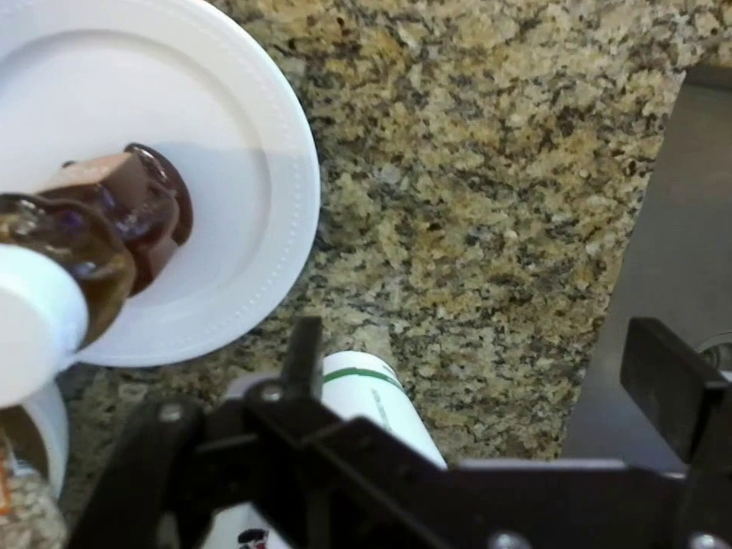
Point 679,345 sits 13.7 centimeters from the camera.
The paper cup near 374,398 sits 27.0 centimeters from the camera.
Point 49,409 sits 25.1 centimeters from the camera.
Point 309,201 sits 27.5 centimeters from the camera.
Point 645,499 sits 8.8 centimeters from the camera.
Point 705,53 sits 28.9 centimeters from the camera.
